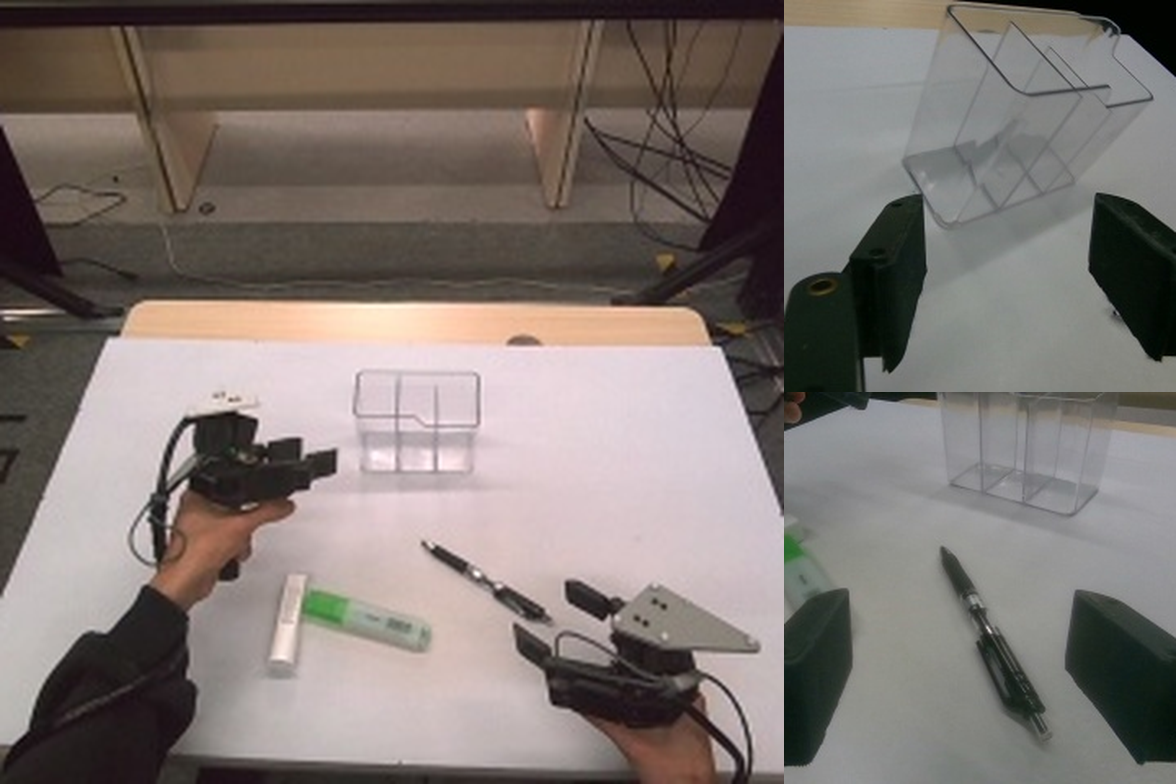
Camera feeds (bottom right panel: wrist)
Of the spot at pixel (867, 519) and the black pen near (992, 642), the one in front from the camera's view is the black pen near (992, 642).
The estimated depth of the spot at pixel (1062, 453) from the camera is 27 cm.
Between the spot at pixel (1081, 567) and the spot at pixel (1150, 742), the one lying at greater depth is the spot at pixel (1081, 567).
A straight line from the black pen near (992, 642) to the spot at pixel (1150, 742) would be 12 cm long.
In the comparison between the spot at pixel (1140, 732) and the spot at pixel (817, 526), the closer to the camera is the spot at pixel (1140, 732).
The straight-line distance between the spot at pixel (817, 526) and the spot at pixel (907, 535) is 9 cm.
The distance of the spot at pixel (1140, 732) from the spot at pixel (1062, 453) is about 23 cm.
Relative to the camera, the spot at pixel (907, 535) sits at a depth of 28 cm.
